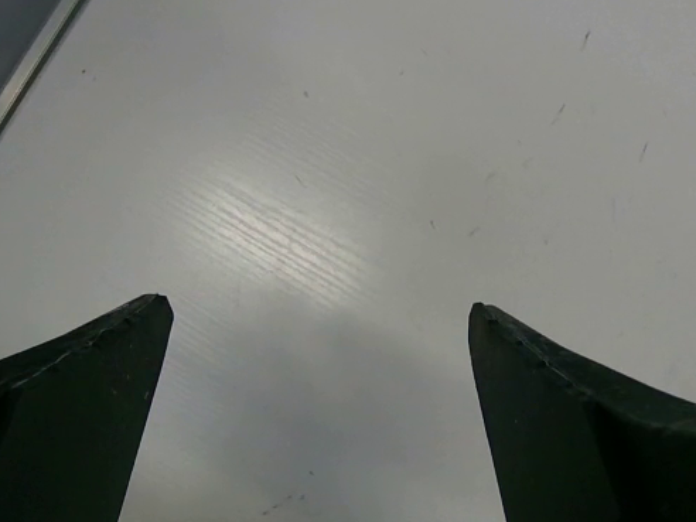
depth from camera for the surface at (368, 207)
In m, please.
0.355 m
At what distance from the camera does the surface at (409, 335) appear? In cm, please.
35.2 cm
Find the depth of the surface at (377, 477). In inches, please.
13.6 in
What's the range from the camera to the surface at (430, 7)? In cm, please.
36.8 cm
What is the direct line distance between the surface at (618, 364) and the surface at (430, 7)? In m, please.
0.266 m
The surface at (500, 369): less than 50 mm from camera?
Nope
